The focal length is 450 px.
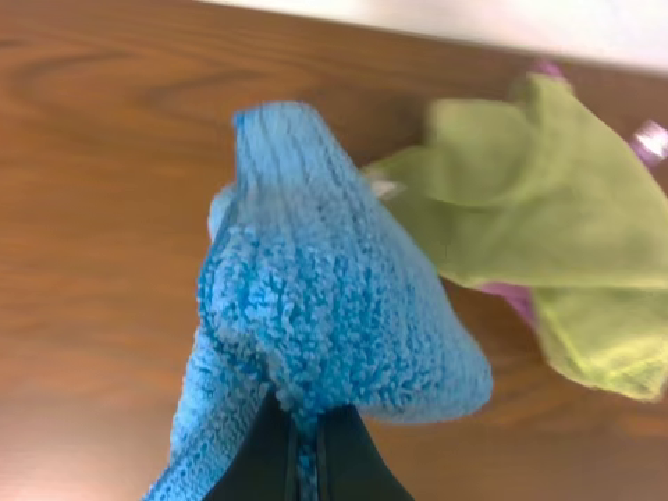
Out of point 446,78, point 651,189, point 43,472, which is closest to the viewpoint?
point 43,472

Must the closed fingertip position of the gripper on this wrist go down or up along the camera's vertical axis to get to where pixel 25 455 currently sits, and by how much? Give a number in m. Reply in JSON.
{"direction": "down", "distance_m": 0.113}

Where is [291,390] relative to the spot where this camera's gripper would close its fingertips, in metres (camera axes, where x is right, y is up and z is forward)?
(0.000, 0.009, -0.014)

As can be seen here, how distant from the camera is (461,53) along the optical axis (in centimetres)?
44.6

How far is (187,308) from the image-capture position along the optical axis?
0.347m

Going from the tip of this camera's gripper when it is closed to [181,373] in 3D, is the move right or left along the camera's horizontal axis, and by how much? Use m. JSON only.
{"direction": "left", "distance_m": 0.109}

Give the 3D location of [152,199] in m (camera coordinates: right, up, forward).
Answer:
(-0.149, 0.042, 0.360)

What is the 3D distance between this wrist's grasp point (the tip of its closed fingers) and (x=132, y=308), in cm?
28.7

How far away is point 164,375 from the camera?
0.334 metres

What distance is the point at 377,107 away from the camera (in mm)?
416

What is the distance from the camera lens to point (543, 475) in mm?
372

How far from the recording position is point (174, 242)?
1.167 ft

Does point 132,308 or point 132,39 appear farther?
point 132,39

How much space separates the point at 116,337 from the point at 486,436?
0.301m

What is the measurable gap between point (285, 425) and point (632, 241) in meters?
0.326

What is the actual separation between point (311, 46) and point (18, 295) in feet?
1.073

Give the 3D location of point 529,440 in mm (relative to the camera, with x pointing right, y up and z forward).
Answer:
(157, -153, 376)

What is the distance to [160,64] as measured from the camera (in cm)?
38.7

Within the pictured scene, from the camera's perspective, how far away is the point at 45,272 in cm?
33.2

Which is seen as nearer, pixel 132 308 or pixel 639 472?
pixel 132 308

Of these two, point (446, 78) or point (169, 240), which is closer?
point (169, 240)

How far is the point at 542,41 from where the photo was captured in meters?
0.460

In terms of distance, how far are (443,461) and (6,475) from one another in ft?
1.056

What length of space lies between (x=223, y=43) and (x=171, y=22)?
0.051 m

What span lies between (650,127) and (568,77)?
94mm

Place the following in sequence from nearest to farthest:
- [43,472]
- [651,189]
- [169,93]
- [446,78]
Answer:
1. [43,472]
2. [651,189]
3. [169,93]
4. [446,78]

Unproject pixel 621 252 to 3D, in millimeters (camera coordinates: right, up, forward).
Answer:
(194, -1, 320)
